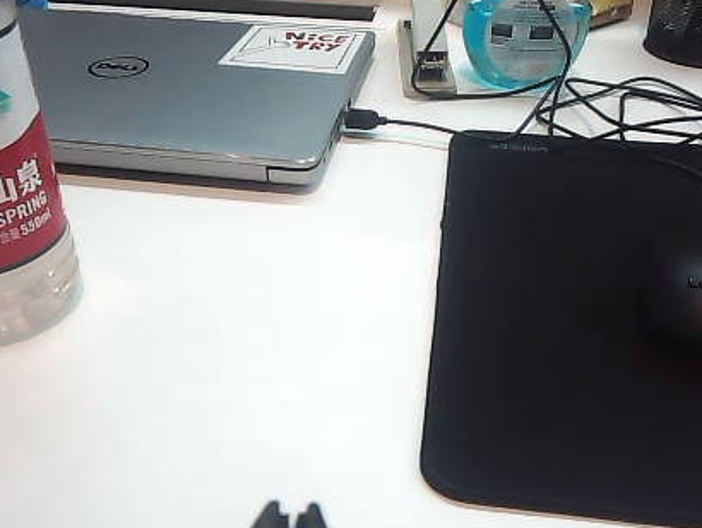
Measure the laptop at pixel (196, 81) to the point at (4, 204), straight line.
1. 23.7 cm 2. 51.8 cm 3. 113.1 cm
1.
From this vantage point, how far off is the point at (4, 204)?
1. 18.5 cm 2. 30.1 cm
2.
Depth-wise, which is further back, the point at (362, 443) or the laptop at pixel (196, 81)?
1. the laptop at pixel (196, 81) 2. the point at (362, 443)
1.
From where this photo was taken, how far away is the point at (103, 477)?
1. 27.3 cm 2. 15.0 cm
1.
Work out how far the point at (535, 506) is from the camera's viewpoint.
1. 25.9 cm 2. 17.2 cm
1.
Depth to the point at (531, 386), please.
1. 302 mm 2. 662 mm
1.
